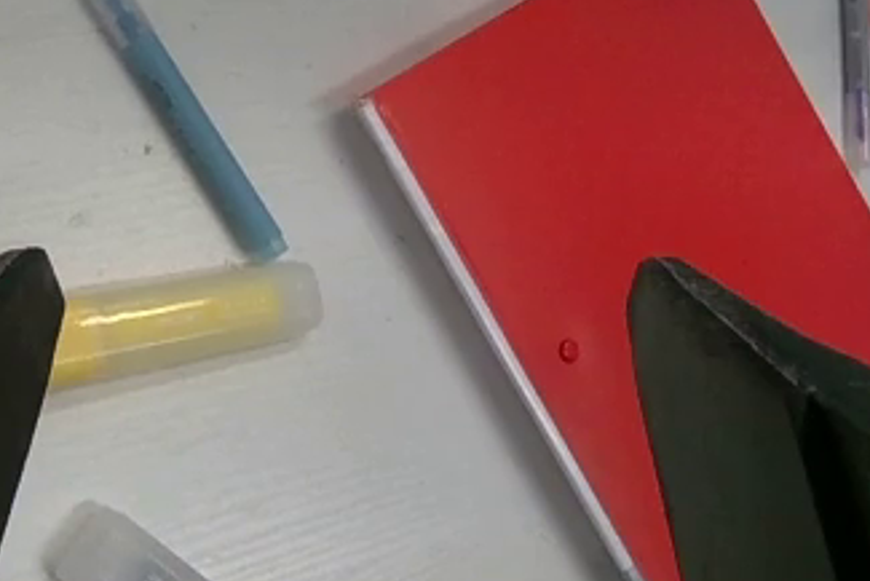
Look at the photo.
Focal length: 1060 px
**Looking at the gripper, is the highlighter at (x=108, y=563) off to its left or its right?**
left

**Along the approach vector, what's the offset from the TCP to the highlighter at (x=108, y=563)? Answer in m.**
0.014 meters

